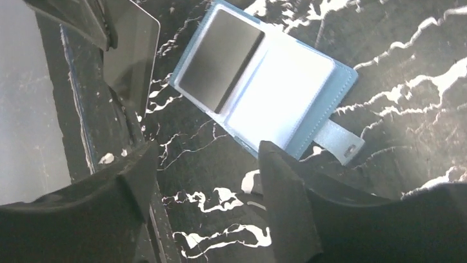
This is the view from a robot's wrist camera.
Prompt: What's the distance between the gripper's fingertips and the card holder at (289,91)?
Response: around 11.0 centimetres

